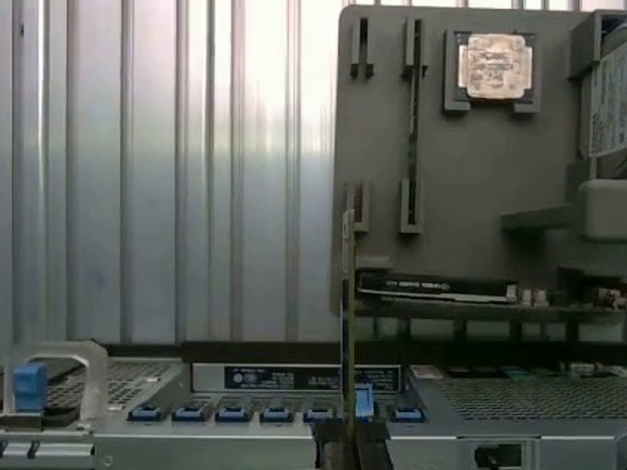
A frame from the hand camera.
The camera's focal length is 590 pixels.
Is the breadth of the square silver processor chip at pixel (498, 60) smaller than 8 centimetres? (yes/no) yes
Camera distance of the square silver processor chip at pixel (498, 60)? About 39.1 centimetres.
